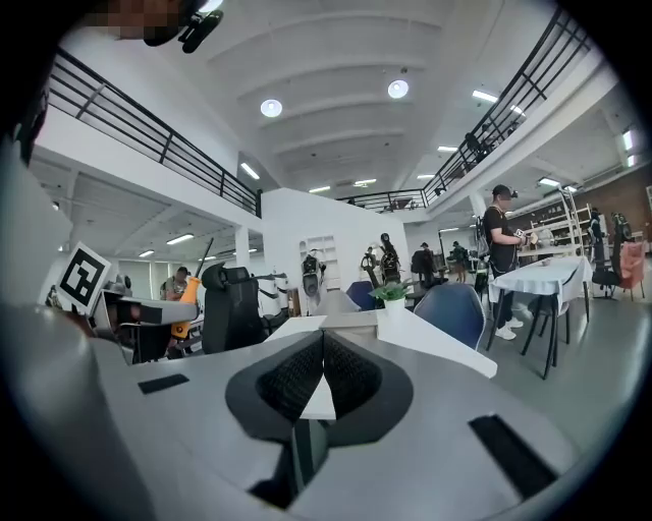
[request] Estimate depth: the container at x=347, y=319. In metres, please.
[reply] 0.66 m
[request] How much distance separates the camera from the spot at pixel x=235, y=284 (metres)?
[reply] 1.46 m
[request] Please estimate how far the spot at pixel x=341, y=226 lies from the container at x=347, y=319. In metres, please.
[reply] 3.41 m
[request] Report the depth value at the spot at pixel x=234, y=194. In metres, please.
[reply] 3.66 m
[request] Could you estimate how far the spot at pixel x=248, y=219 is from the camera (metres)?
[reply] 3.63 m
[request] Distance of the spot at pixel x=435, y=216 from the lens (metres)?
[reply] 4.39 m
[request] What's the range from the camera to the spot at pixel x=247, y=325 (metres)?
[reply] 1.39 m
